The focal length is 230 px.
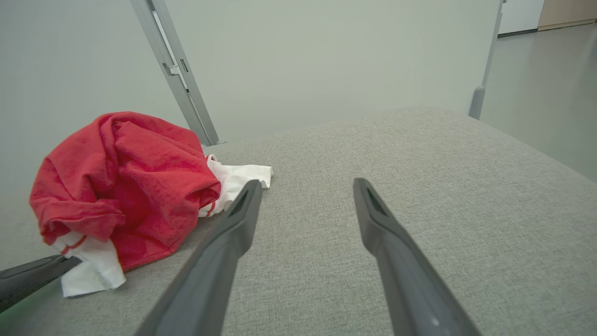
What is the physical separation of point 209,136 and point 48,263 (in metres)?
0.589

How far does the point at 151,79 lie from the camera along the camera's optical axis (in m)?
0.646

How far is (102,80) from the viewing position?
0.628 m

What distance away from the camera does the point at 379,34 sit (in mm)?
660

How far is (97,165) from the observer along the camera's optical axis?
182 millimetres

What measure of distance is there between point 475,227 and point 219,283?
224 mm

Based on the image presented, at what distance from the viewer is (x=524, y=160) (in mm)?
265

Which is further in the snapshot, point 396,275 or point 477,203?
point 477,203

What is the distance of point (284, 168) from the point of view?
321 millimetres

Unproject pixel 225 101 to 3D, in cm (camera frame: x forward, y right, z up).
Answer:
(70.6, -22.5, 20.3)

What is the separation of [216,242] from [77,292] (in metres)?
0.240

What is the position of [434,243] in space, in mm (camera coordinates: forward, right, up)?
(193, 116, -65)

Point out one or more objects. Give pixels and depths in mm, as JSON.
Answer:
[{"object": "garment", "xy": [126, 182], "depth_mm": 200}]

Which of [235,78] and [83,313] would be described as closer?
[83,313]

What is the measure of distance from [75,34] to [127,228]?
67.8cm

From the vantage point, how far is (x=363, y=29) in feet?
2.126

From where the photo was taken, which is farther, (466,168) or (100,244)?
(466,168)

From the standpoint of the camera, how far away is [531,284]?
0.511 ft
